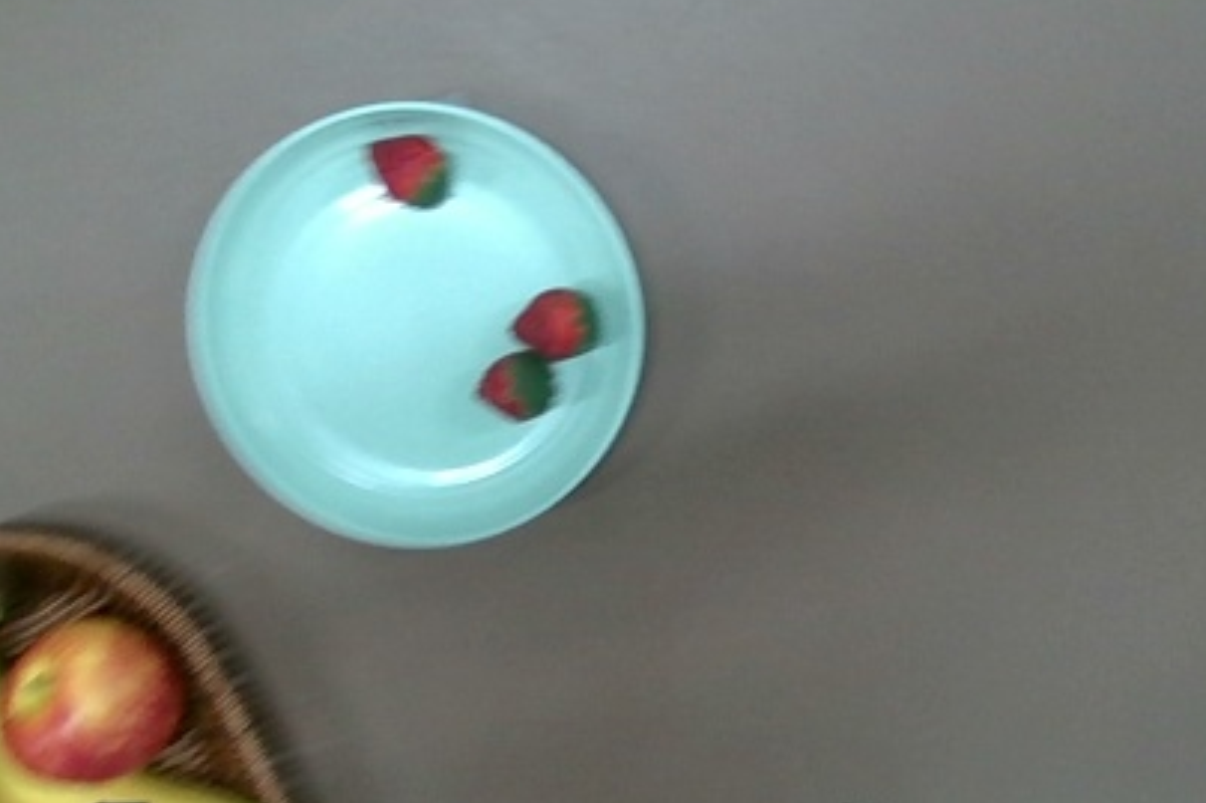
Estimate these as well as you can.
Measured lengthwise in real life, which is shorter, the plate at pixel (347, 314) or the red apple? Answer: The red apple.
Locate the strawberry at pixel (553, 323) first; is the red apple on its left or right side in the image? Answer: Left.
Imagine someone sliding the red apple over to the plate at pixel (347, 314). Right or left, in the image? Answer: Right.
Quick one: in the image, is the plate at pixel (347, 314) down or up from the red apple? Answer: Up.
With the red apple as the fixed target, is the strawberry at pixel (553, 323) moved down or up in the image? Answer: Down.
